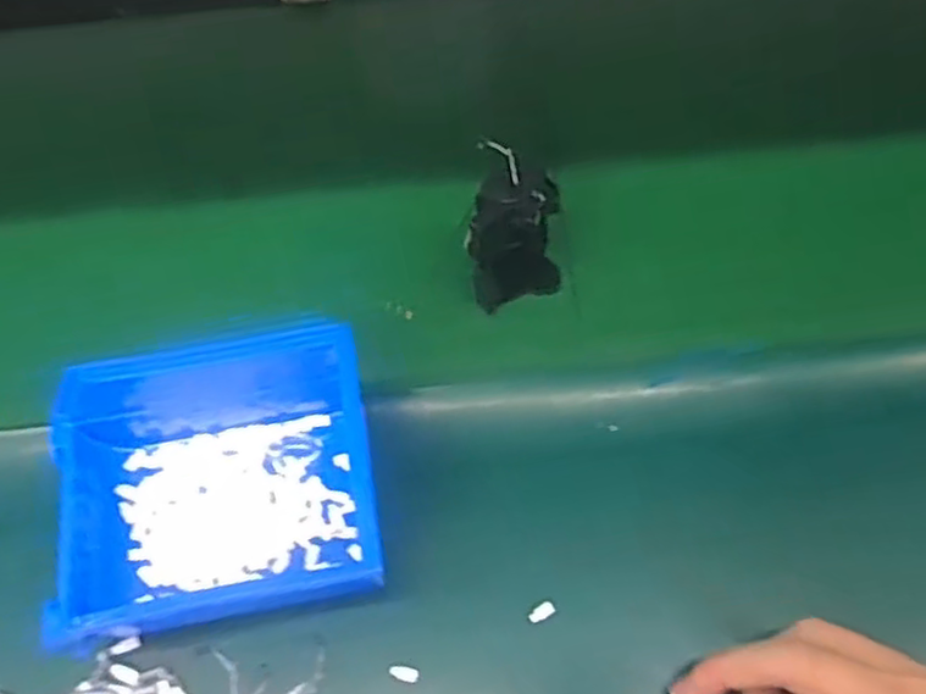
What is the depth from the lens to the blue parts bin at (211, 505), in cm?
38.3
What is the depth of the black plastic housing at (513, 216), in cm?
44.2
